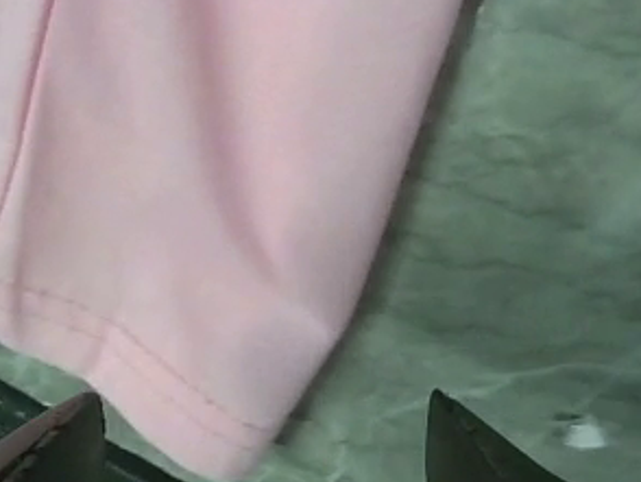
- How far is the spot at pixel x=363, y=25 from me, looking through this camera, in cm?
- I'd say 15 cm.
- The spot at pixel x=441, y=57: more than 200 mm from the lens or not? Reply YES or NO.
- NO
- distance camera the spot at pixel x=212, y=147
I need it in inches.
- Looks like 7 in.
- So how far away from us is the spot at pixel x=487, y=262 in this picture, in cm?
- About 16 cm.
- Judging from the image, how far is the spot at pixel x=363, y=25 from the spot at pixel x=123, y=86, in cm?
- Best guess: 6 cm.
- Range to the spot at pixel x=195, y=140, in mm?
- I'd say 176 mm.
